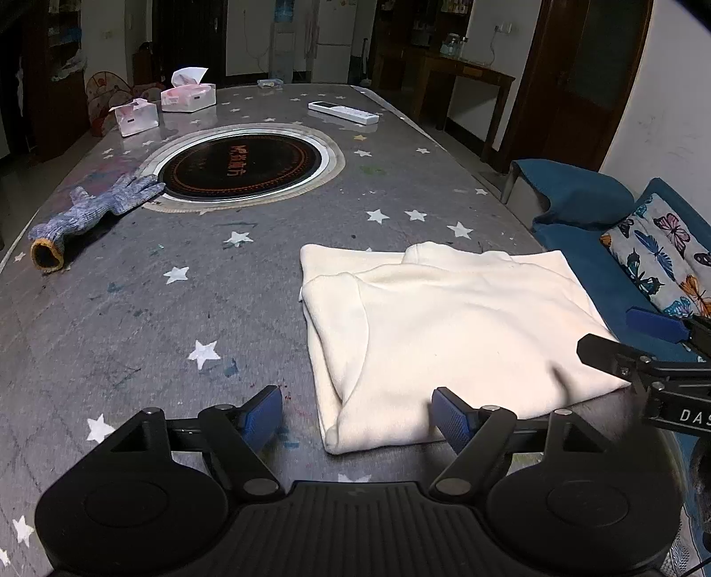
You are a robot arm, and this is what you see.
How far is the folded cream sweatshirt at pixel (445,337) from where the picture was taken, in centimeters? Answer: ~21.0 centimeters
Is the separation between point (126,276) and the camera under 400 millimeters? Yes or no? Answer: Yes
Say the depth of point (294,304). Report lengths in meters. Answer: ~0.246 meters
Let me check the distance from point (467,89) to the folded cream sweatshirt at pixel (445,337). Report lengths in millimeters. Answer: ~2954 millimeters
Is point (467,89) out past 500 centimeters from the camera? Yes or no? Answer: No
